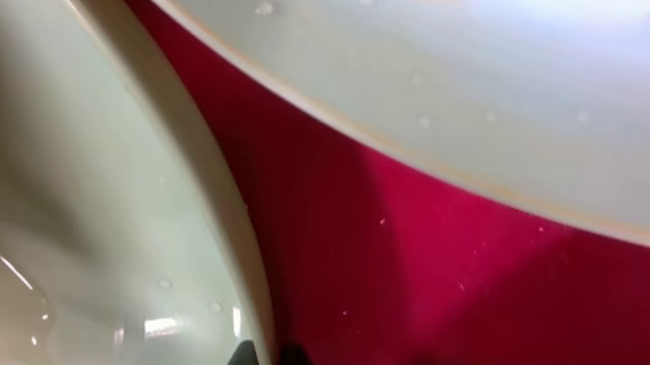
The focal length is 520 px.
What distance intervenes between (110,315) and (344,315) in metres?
0.049

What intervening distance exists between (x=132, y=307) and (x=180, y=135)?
0.142 ft

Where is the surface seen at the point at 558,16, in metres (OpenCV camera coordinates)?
(0.026, -0.019, 0.061)

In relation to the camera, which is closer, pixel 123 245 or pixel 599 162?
pixel 599 162

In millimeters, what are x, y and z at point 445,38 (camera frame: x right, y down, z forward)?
(15, -18, 65)

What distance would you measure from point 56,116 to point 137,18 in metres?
0.024

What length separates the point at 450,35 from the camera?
0.065m

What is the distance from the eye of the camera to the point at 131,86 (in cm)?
7.4

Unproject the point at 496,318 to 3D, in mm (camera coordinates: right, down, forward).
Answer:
(27, 21, 85)

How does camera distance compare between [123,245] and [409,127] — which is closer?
[409,127]

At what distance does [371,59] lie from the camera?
2.65 inches

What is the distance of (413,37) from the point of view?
0.066m

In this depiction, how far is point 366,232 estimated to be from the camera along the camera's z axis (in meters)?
0.084

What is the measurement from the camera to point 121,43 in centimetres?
7.3

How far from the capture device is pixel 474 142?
0.065 metres

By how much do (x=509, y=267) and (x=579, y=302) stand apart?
0.011 meters

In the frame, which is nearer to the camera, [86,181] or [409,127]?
[409,127]

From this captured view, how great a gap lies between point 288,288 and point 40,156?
0.168 ft

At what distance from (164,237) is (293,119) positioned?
0.106 feet

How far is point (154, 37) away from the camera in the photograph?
0.247 ft

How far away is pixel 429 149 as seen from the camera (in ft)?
0.220
